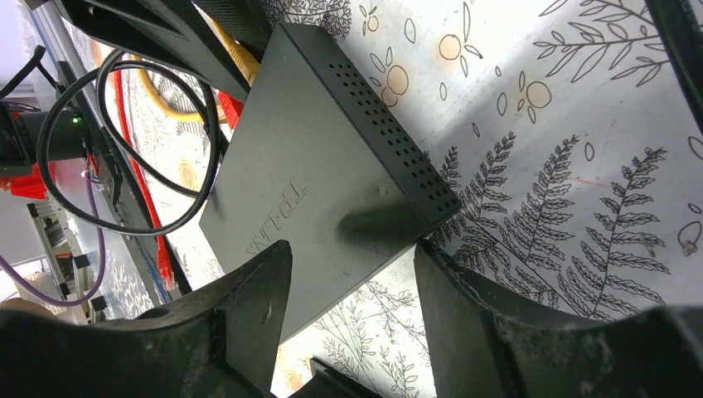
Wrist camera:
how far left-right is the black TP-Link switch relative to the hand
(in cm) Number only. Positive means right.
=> -0.9
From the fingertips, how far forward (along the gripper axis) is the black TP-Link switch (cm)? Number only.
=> 1.7
